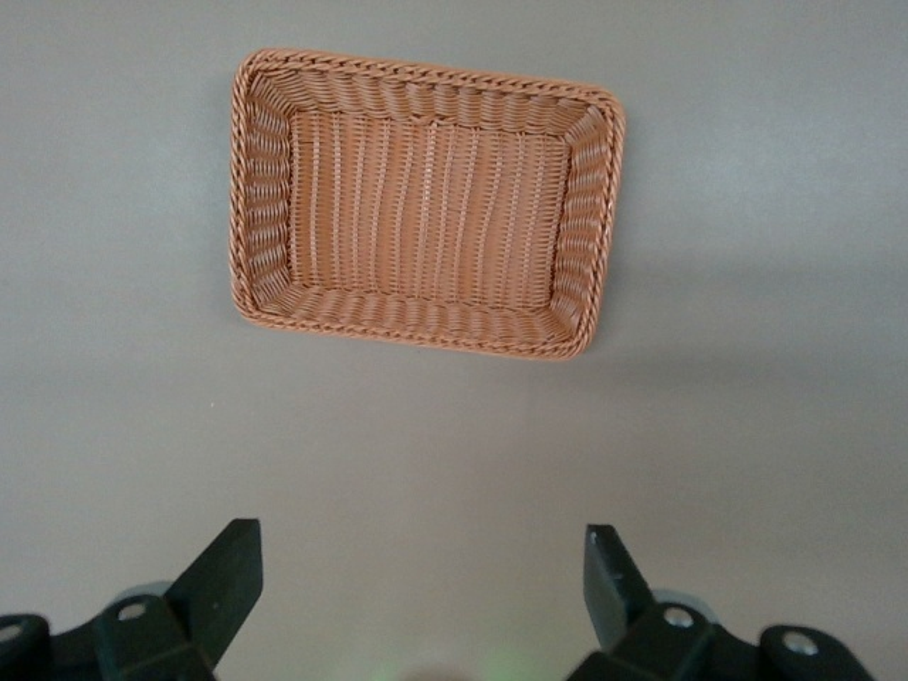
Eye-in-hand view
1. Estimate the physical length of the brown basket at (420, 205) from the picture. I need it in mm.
It's 343 mm long.
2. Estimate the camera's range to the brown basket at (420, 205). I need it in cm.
It's 54.9 cm away.
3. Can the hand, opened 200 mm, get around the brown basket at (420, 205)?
nope
